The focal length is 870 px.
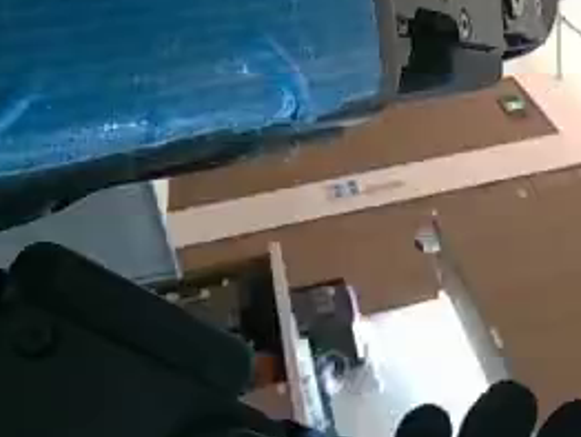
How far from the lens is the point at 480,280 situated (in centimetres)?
336.0

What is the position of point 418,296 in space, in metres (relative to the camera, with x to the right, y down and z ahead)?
(0.525, 0.319, 3.536)

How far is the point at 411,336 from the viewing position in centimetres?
336.9

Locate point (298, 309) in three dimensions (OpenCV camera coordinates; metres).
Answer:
(0.033, 0.343, 3.275)

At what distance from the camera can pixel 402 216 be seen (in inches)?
159.10

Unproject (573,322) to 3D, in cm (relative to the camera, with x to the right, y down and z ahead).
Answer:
(103.0, 37.8, 306.3)

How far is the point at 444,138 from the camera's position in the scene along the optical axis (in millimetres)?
4575

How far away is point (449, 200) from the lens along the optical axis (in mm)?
3867

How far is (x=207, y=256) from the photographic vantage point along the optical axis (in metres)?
3.978

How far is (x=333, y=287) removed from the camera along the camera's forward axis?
10.834 ft

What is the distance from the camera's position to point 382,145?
4.593 m

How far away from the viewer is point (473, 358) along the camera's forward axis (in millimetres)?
3221
